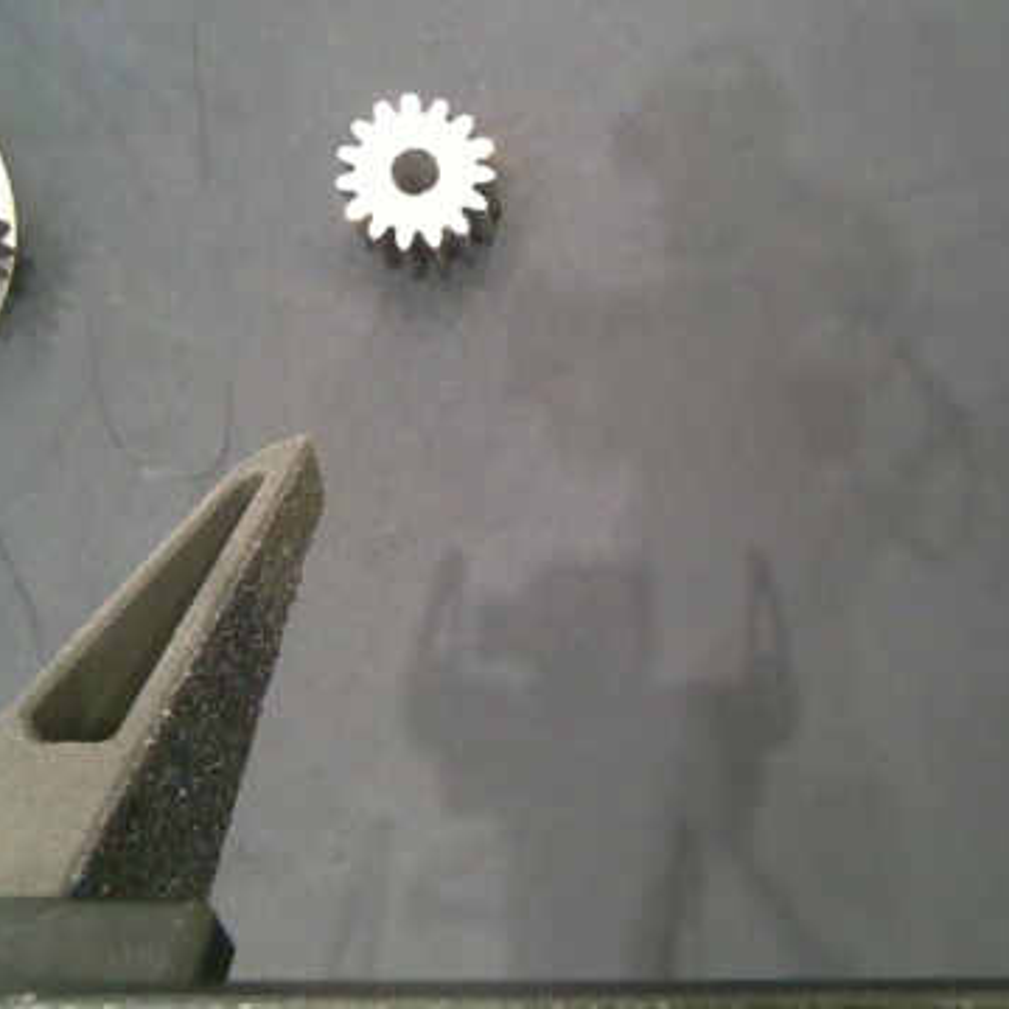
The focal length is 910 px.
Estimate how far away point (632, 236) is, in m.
0.317
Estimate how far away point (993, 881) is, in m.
0.310
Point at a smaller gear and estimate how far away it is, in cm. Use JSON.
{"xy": [421, 194], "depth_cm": 28.6}
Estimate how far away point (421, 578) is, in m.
0.310
